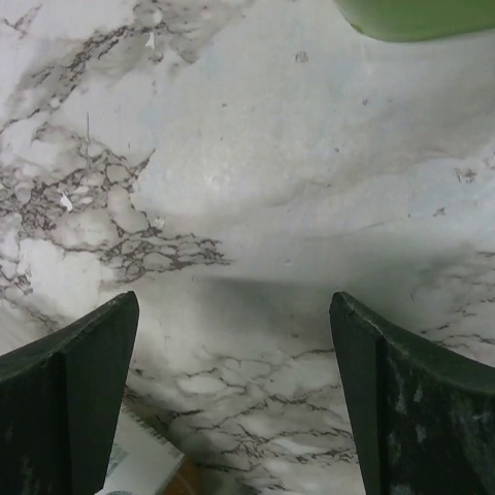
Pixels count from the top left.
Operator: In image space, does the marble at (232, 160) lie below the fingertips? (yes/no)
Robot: No
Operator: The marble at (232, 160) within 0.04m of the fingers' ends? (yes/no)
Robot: No
